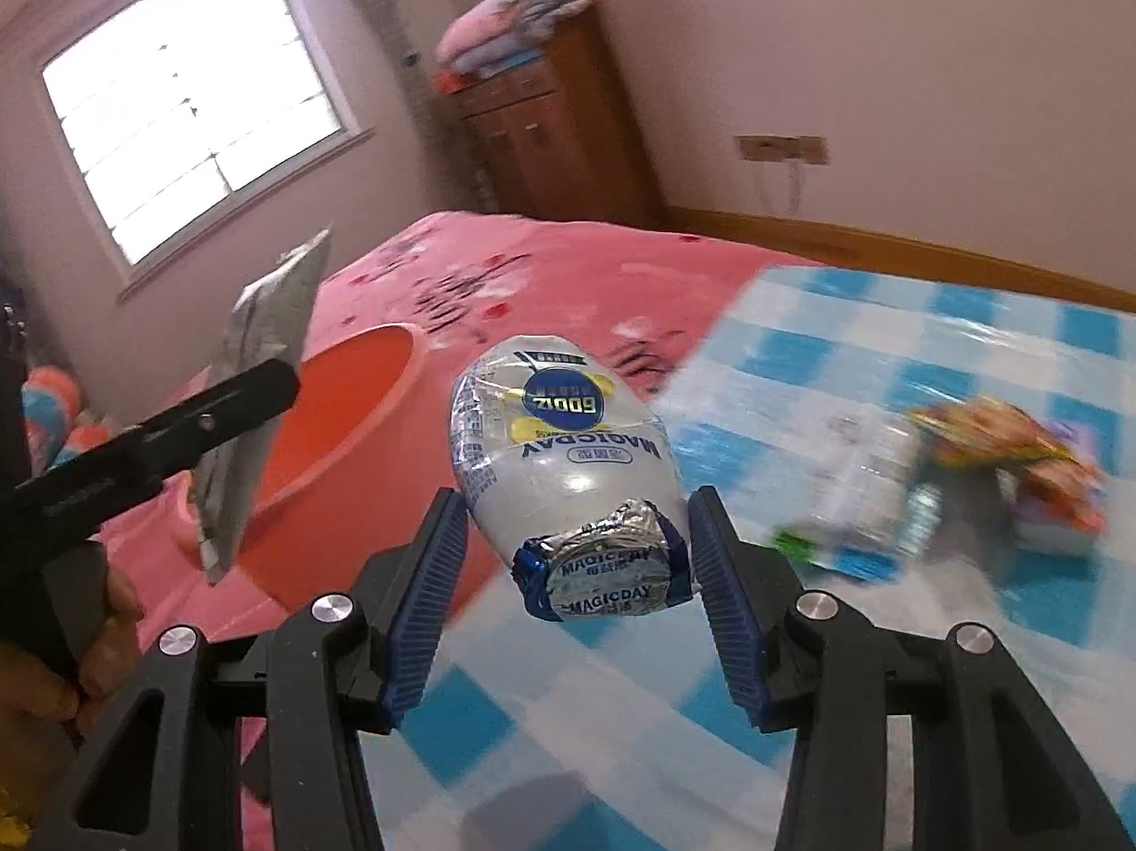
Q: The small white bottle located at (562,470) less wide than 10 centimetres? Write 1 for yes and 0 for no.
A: 1
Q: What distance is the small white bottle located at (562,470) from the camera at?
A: Seen from the camera, the small white bottle located at (562,470) lies at a depth of 11.3 centimetres.
